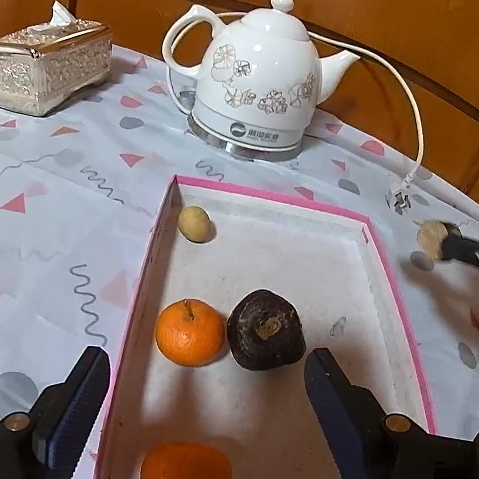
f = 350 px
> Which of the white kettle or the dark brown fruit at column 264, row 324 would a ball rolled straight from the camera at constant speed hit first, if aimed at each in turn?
the dark brown fruit
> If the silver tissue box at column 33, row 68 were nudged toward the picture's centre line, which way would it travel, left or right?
right
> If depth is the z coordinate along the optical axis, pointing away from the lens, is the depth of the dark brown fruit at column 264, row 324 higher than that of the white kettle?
no
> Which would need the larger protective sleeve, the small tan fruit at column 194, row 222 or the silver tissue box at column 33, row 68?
the silver tissue box
